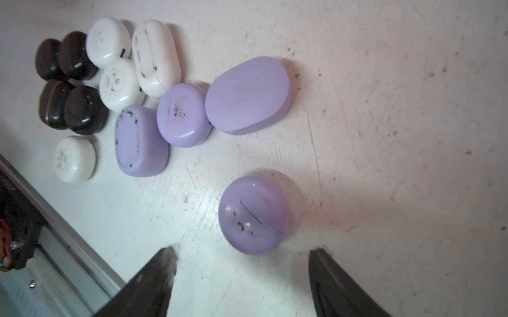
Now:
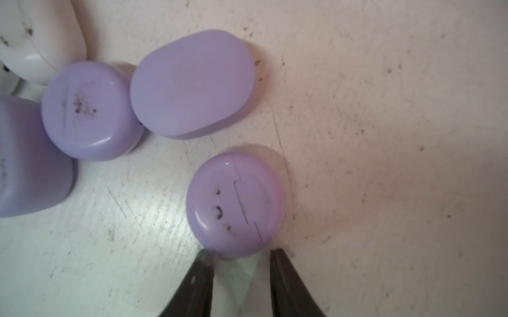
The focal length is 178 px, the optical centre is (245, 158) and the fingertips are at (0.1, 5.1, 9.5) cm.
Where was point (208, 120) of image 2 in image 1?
[253, 120]
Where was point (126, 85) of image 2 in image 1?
[203, 97]
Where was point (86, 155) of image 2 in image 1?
[177, 143]
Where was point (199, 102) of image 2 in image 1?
[248, 108]
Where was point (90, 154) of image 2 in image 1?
[178, 142]
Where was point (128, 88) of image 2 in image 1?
[204, 99]
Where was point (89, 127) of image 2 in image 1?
[180, 124]
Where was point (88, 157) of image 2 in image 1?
[177, 144]
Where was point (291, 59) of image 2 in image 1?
[327, 70]
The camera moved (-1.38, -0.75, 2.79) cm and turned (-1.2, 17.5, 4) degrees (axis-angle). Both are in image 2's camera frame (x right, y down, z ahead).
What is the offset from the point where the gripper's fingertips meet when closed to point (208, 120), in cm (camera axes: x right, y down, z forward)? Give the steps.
In image 1: (253, 120)
Lens distortion: small
Corrected for the turn = (253, 120) rotated by (1.2, -17.5, -4) degrees = (195, 116)
Shift in x = 195 - 208 = -13 px
Pixels from centre = 195 - 245 = -50 px
Depth = (focal length * move right - pixels from centre * move ahead) / shift = (178 * (-1.38) - (-50) * 2.79) / (-13) = (-245.64 - (-139.5)) / (-13) = -106.14 / (-13) = 8.2 cm
Right of the camera = (x - centre x) * depth / focal length = (208 - 245) * 8.2 / 178 = -1.7 cm
Down from the camera = (y - centre y) * depth / focal length = (120 - 158) * 8.2 / 178 = -1.8 cm
From the fingertips = (right, down, depth) - fingertips = (-1.7, -1.8, 8.2) - (0.1, 5.1, 9.5) = (-1.8, -6.9, -1.3) cm
Between the fingers? no
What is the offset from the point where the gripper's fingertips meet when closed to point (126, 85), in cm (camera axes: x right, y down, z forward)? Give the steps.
In image 1: (203, 97)
Lens distortion: small
Corrected for the turn = (203, 97) rotated by (1.2, -17.5, -4) degrees = (133, 90)
Shift in x = 133 - 126 = 7 px, too small to triangulate
Depth ≈ 8.9 cm
Right of the camera ≈ -5.9 cm
Down from the camera ≈ -3.4 cm
From the fingertips = (right, down, depth) - fingertips = (-5.9, -3.4, 8.9) - (0.1, 5.1, 9.5) = (-6.0, -8.5, -0.6) cm
Between the fingers? no
